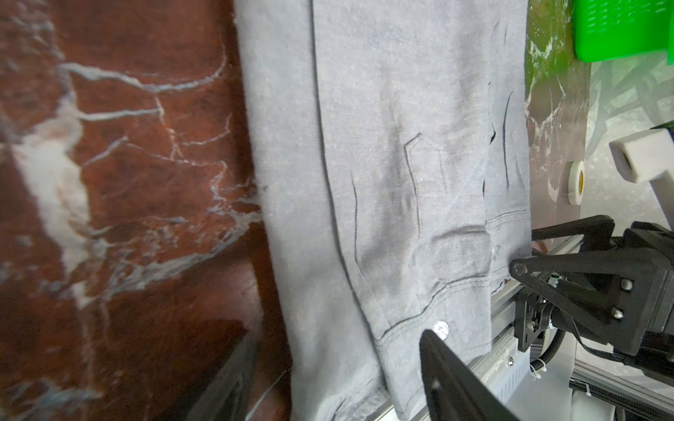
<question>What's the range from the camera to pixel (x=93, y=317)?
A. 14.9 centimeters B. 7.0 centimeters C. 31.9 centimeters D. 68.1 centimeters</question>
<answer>B</answer>
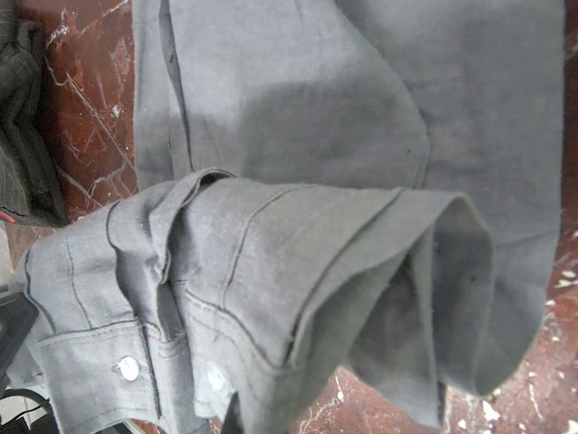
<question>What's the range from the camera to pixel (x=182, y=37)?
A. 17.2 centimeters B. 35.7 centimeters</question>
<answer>A</answer>
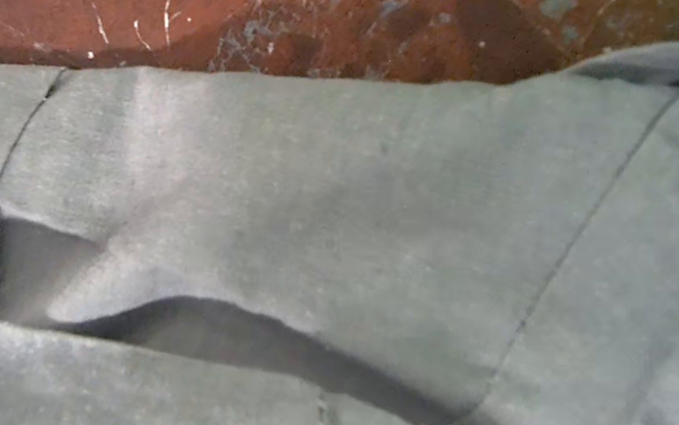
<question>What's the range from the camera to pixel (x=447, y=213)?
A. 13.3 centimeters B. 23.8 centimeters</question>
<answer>A</answer>
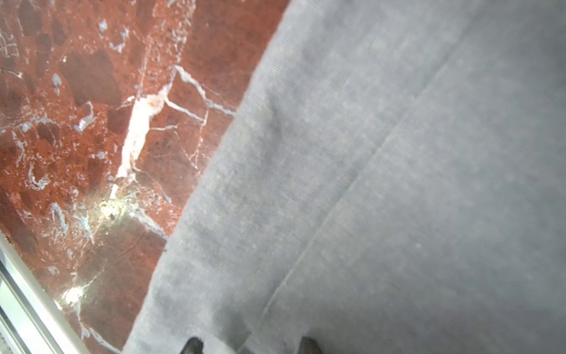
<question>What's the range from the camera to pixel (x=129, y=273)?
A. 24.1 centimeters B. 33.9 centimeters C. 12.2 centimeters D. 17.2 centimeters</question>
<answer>C</answer>
